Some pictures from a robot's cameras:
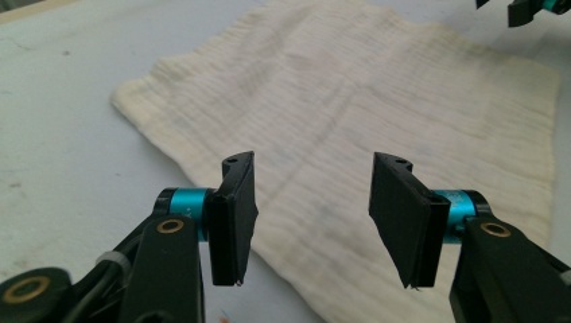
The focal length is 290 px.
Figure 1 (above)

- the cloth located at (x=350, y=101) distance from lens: 23 centimeters.
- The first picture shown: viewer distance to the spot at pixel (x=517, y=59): 28 centimeters.
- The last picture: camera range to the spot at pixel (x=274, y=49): 28 centimeters.
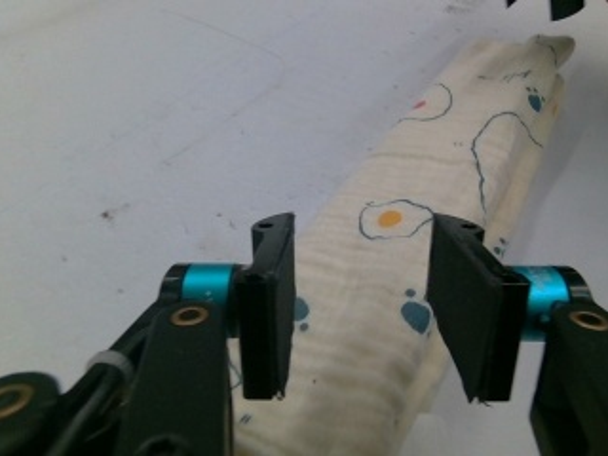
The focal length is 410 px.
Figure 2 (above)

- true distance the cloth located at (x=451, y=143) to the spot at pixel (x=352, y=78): 11 centimeters.
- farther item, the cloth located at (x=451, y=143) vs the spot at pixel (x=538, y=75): The spot at pixel (x=538, y=75).
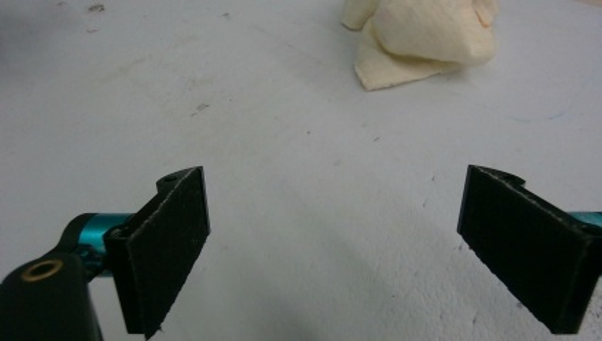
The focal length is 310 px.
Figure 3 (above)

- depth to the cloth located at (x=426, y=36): 21 centimeters.
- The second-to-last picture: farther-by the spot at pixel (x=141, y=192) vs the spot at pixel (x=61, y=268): 3 centimeters.
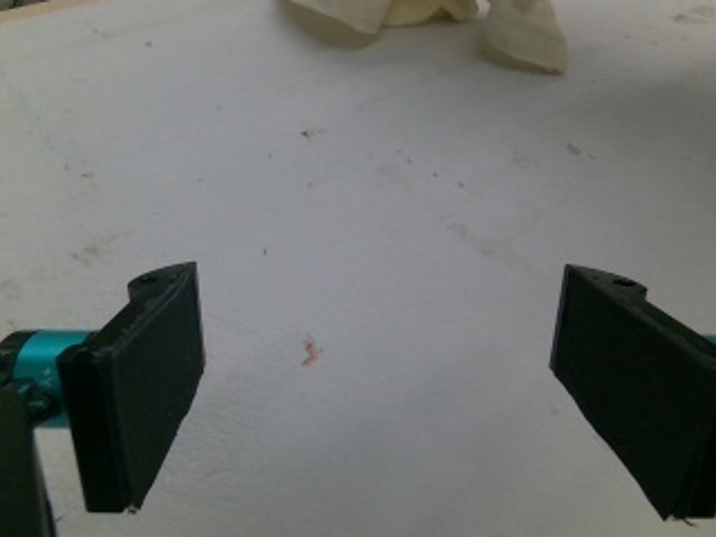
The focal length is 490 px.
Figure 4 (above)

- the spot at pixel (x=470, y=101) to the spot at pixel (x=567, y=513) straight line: 23 centimeters.
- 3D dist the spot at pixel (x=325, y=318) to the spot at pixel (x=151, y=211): 10 centimeters.
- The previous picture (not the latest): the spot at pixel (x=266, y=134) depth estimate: 21 centimeters.
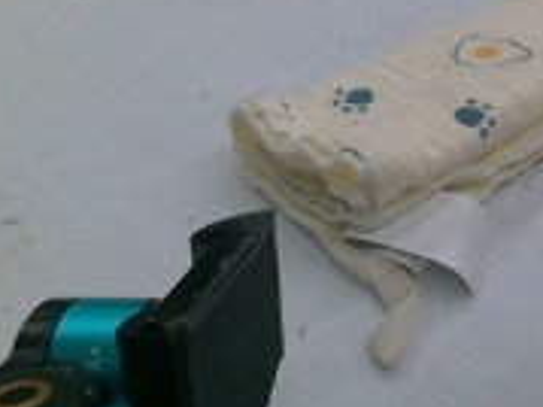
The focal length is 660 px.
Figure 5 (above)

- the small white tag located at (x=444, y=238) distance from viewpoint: 20 centimeters.
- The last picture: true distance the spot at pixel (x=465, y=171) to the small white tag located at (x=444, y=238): 3 centimeters.
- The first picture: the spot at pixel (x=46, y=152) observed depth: 19 centimeters.
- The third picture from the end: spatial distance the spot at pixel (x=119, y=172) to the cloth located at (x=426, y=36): 22 centimeters.
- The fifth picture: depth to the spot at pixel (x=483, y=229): 21 centimeters.
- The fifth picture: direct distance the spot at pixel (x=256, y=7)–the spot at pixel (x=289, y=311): 17 centimeters.
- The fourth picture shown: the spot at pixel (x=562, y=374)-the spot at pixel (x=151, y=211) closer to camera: The spot at pixel (x=562, y=374).
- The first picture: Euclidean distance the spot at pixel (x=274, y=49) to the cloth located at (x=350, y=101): 10 centimeters.
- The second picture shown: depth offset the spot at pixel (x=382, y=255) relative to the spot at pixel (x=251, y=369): 8 centimeters.
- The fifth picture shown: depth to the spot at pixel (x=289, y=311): 20 centimeters.
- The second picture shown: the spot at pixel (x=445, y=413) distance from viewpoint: 15 centimeters.
